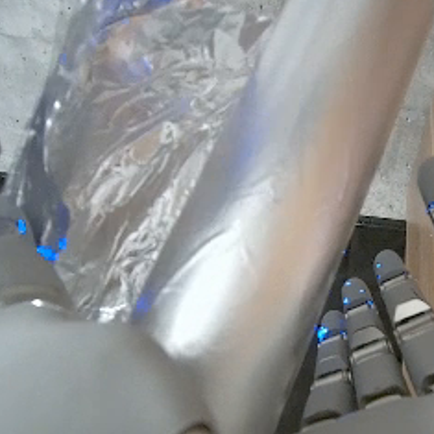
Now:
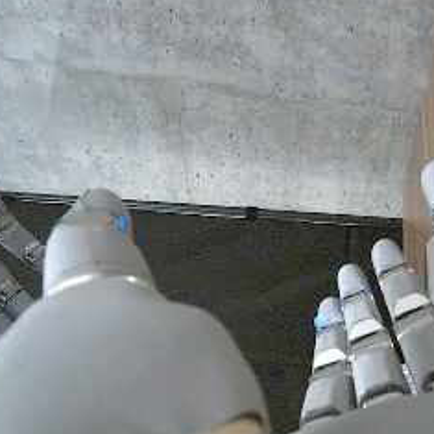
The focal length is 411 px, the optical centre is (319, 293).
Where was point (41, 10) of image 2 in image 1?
out of view
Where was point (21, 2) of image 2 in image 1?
out of view
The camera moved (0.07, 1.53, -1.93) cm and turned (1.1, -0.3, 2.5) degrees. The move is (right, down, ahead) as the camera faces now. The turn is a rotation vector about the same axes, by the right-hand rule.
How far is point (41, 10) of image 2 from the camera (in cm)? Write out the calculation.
In image 1: out of view, so can't triangulate
Depth ~ 75.9 cm
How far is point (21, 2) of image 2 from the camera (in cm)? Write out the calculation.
In image 1: out of view, so can't triangulate
Depth ~ 75.5 cm
